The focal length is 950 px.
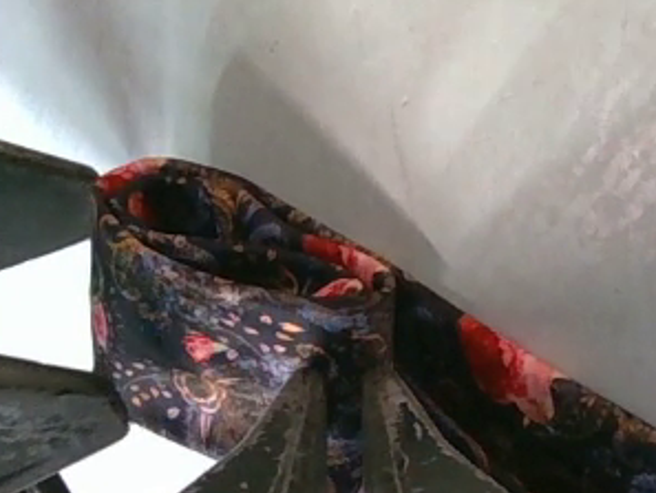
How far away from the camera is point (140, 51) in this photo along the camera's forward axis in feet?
0.611

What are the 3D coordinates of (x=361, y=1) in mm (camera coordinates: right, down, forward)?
(5, -36, 139)

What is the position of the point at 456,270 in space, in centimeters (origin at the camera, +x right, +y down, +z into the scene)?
(1.9, 0.4, 14.0)

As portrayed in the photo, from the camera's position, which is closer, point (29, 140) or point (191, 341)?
point (191, 341)

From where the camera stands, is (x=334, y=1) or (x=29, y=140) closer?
(x=334, y=1)

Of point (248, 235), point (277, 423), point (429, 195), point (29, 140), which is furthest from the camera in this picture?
point (29, 140)

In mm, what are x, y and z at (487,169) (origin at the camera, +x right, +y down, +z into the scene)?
(22, -11, 130)

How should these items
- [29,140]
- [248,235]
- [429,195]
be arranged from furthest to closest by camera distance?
[29,140] > [248,235] > [429,195]

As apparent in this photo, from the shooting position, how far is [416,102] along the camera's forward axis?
5.38 inches

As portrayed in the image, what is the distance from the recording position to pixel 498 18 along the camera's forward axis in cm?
12.2

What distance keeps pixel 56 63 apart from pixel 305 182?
0.272ft

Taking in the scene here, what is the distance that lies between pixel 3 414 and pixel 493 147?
0.083m

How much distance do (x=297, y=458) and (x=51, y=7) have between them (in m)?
0.138

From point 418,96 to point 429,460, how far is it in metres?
0.056

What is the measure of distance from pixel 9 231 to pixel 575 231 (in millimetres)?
119

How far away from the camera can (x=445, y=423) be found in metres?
0.113

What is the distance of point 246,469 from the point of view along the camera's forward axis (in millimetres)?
101

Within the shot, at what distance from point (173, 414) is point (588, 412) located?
0.227 ft

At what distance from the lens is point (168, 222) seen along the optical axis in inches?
6.45

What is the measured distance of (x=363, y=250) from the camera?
0.492ft

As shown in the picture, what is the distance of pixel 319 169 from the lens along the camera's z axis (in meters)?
0.156

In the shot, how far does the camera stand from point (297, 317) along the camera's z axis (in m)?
0.139

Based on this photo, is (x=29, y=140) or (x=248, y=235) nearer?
(x=248, y=235)
